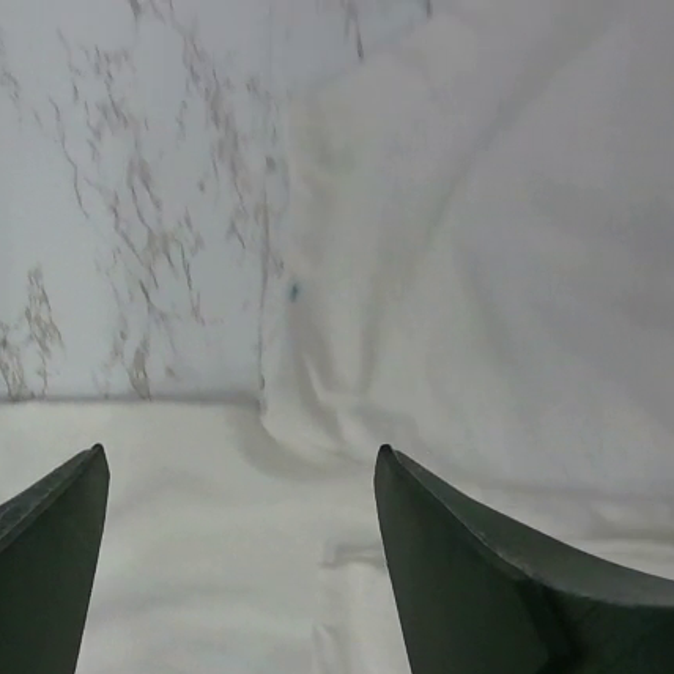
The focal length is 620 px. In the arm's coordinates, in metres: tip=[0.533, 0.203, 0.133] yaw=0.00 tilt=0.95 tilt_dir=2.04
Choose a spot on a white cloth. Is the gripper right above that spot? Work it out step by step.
White cloth: at (522, 255)
Where the gripper would land: (394, 418)
Error right in the image: about 0.047 m
Error up in the image: about 0.059 m
Image right, in the arm's axes = (cos(yaw), sin(yaw)) = (cos(0.00), sin(0.00)) = (1.000, 0.000)
Image up, in the arm's axes = (-sin(yaw), cos(yaw)) = (0.000, 1.000)
Move = error right * image right + error up * image up = 0.047 * (1.000, 0.000) + 0.059 * (0.000, 1.000) = (0.047, 0.059) m
Goal = tip + move = (0.533, 0.203) + (0.047, 0.059) = (0.580, 0.262) m
Length of the move = sqrt(0.047^2 + 0.059^2) = 0.075 m
Lined up (within 0.02 m)? 0.075 >= 0.02, so no
